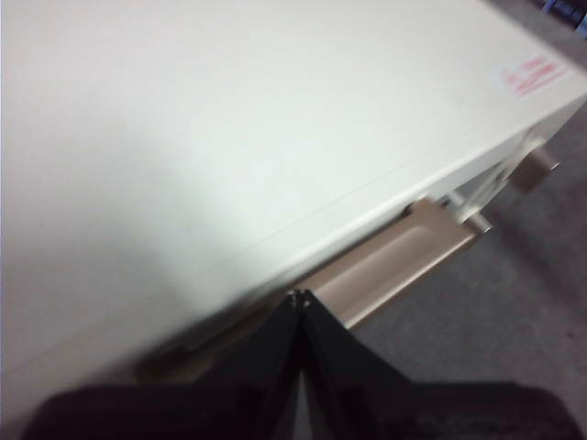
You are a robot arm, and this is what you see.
Prompt: is the handle left of the jaws
Yes or no?
Response: No

Prompt: How far must I push the gripper forward so the fingertips line up with the handle? I need it in inches.
Response: 1.8 inches

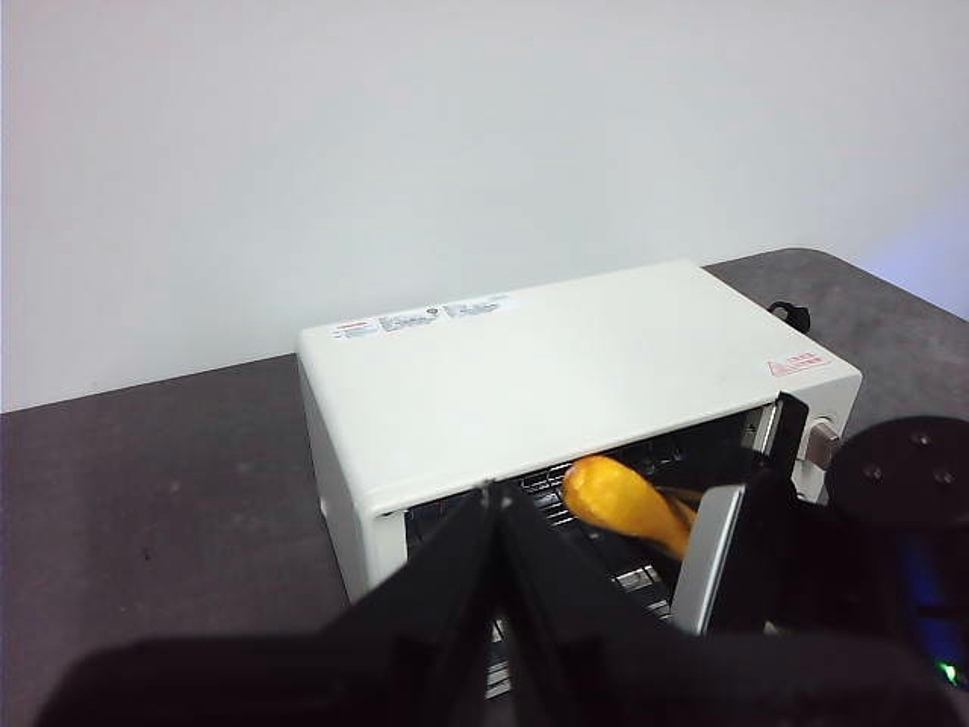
Prompt: is the corn at pixel (624, 502) left of the jaws
Yes or no?
Response: No

Prompt: How far must I push the gripper forward so the fingertips line up with the oven at pixel (560, 365)? I need it in inches.
Response: 13.6 inches

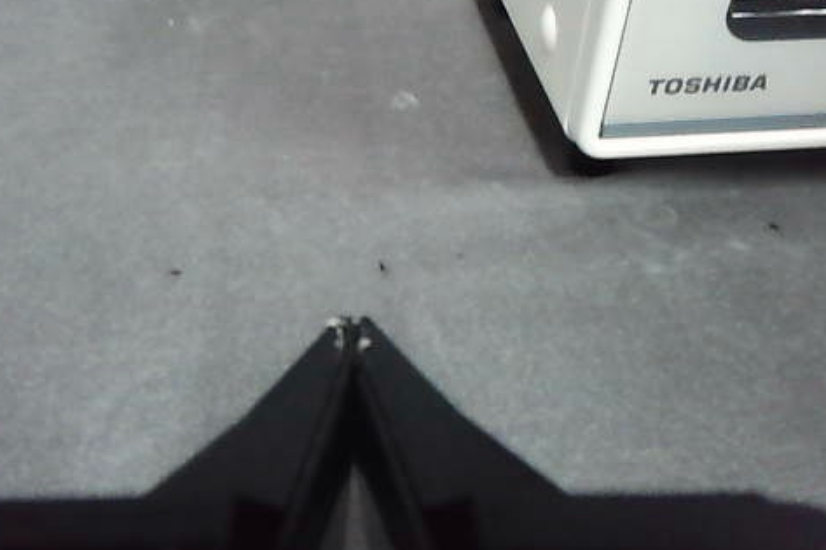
Prompt: is the TOSHIBA lettering at pixel (706, 86) left of the jaws
Yes or no?
Response: No

Prompt: How far must I push the gripper forward so the fingertips line up with the TOSHIBA lettering at pixel (706, 86)? I need it in inches.
Response: 6.3 inches

